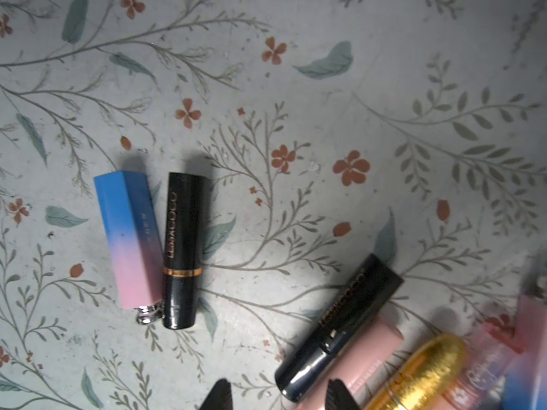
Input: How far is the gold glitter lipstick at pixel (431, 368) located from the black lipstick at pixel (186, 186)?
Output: 14.4 centimetres
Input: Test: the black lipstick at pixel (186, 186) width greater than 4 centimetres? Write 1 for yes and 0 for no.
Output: 0
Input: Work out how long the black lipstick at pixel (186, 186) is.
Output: 7.6 centimetres
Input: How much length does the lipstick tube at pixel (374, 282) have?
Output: 8.0 centimetres
